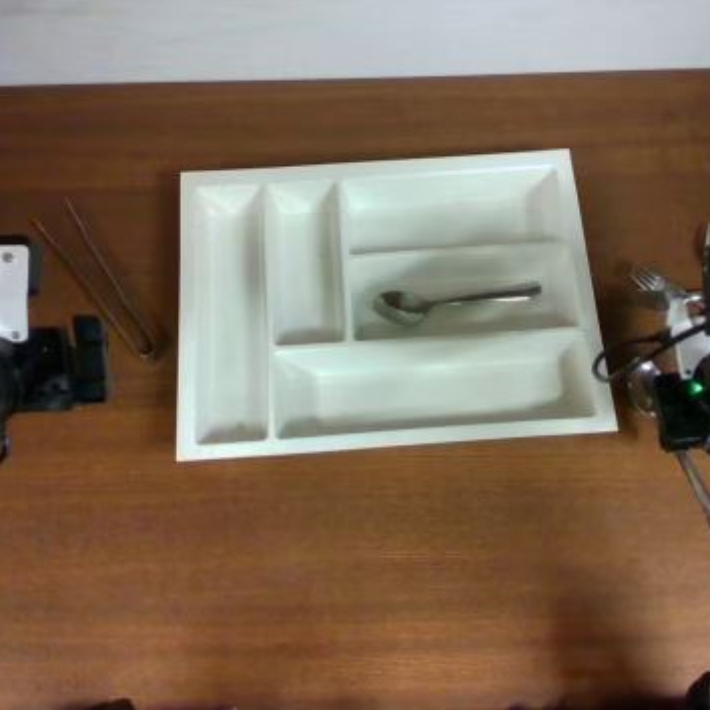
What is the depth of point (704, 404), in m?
0.782
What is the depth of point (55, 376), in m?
0.676
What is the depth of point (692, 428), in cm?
81.0
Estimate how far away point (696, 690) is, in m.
0.719
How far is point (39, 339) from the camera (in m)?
0.669
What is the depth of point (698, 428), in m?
0.810
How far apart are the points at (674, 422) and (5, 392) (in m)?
0.552
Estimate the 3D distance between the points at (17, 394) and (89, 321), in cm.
8.1
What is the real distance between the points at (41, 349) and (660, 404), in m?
0.524
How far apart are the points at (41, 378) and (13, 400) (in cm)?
4.4
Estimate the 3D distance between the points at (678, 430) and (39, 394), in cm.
53.5
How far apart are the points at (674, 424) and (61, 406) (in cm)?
51.6
